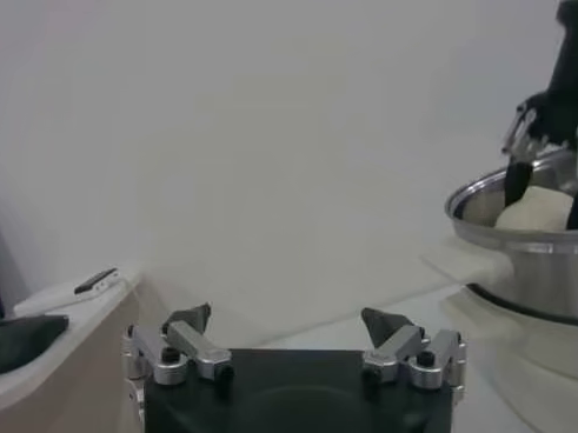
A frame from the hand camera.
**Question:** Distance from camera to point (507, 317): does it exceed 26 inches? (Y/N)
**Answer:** N

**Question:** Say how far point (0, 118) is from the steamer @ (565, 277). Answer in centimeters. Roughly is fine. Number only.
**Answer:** 81

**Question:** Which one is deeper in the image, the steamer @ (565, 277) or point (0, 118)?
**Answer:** point (0, 118)

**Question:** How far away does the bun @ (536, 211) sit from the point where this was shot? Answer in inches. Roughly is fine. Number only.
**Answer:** 17

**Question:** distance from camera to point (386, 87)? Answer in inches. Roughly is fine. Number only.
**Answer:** 25

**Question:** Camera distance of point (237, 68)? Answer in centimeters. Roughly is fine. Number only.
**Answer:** 63

